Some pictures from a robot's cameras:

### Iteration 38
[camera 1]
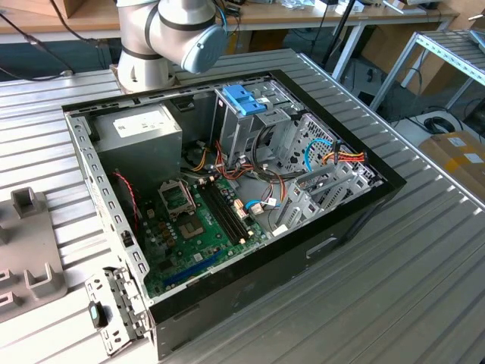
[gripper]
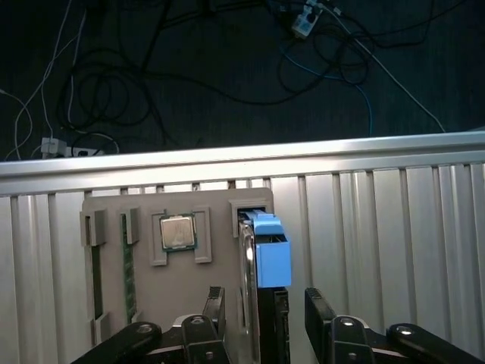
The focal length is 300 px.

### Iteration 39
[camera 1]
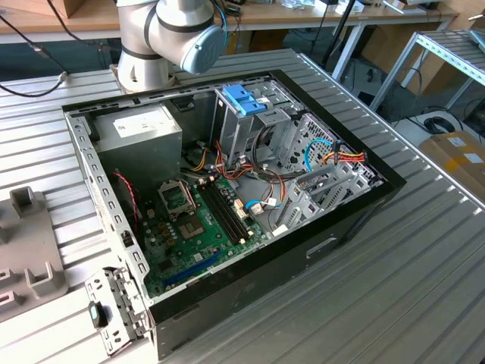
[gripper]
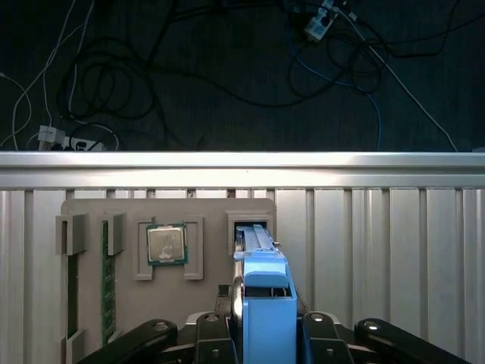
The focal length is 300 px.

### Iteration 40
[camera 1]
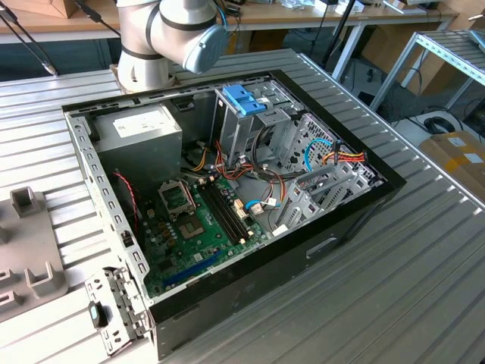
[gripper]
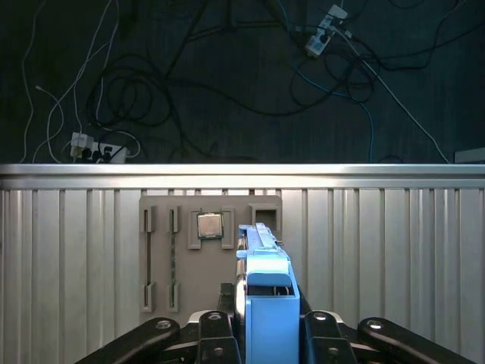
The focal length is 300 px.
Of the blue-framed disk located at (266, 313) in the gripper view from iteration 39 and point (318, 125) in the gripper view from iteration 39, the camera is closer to the blue-framed disk located at (266, 313) in the gripper view from iteration 39.
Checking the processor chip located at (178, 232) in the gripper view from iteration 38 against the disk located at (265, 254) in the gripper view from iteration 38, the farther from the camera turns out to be the processor chip.
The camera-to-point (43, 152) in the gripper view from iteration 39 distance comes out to 294 millimetres.
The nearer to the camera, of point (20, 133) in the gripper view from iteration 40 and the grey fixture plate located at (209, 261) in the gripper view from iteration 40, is the grey fixture plate located at (209, 261) in the gripper view from iteration 40.
